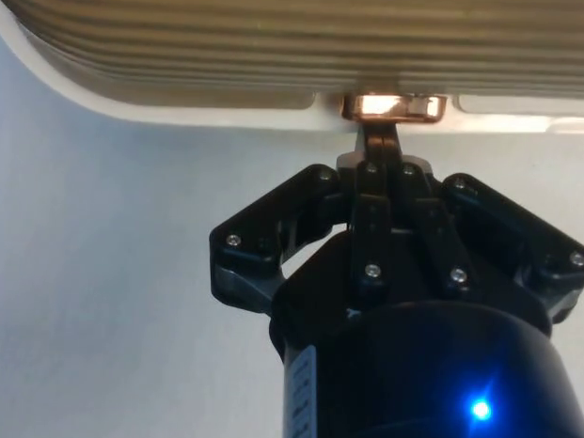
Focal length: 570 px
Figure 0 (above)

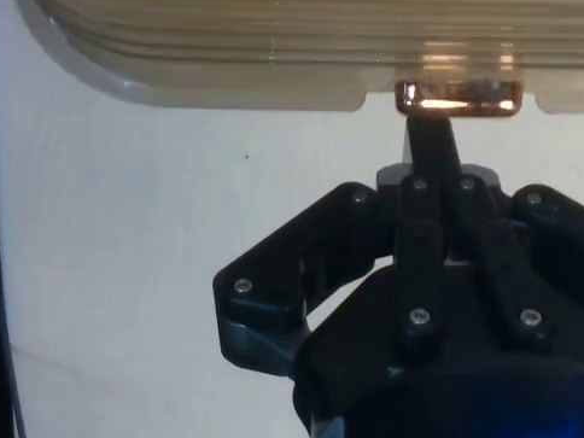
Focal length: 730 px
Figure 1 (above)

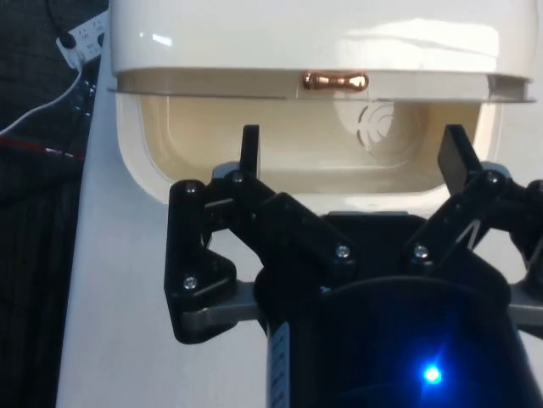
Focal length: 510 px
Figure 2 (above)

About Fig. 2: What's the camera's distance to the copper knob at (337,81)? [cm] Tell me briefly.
Estimated at 33.6 cm.
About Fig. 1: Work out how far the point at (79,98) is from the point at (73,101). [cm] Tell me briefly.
Close to 0.5 cm.
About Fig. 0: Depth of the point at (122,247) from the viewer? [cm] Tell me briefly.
44.2 cm or so.
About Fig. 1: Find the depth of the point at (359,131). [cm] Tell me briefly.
It's 51.7 cm away.
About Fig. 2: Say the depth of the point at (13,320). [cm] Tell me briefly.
Around 137.0 cm.
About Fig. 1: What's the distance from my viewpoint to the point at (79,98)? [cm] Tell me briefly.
About 51.2 cm from the camera.
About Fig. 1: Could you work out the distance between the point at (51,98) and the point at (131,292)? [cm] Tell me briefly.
It's about 17.8 cm.
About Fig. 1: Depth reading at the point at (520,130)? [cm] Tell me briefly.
I'd estimate 51.2 cm.
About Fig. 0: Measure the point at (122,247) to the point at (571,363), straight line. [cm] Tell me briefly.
Approximately 38.3 cm.
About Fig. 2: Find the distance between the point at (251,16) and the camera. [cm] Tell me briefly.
Estimated at 33.3 cm.
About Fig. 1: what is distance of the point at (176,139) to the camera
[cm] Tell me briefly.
I'd estimate 52.7 cm.
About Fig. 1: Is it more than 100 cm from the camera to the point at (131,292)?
No.
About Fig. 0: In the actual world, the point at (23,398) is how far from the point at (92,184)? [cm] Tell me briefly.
~20.6 cm
